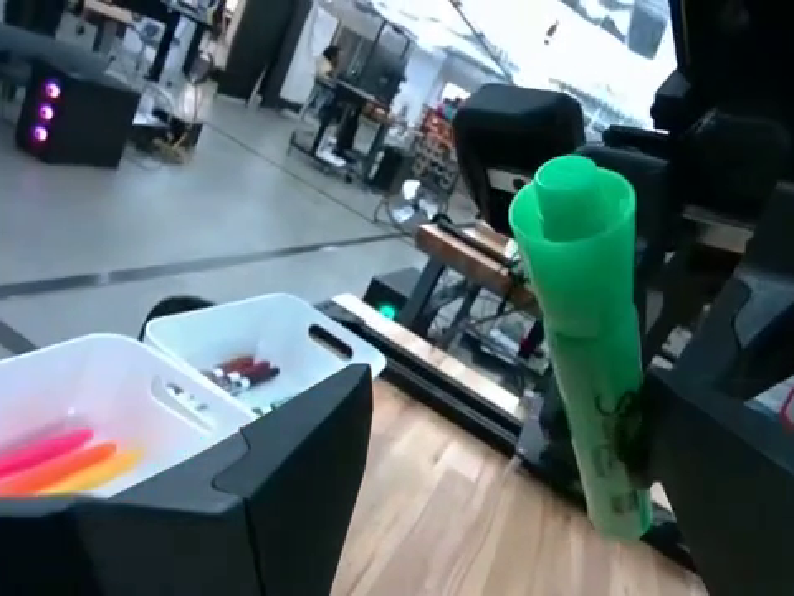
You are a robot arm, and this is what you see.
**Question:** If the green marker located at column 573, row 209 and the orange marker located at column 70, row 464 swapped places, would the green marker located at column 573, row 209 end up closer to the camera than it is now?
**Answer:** no

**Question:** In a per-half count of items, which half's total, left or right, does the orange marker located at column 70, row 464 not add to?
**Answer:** right

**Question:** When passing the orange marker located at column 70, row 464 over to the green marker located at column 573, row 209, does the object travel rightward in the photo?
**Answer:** yes

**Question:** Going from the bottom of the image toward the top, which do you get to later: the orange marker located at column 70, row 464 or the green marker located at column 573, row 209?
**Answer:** the green marker

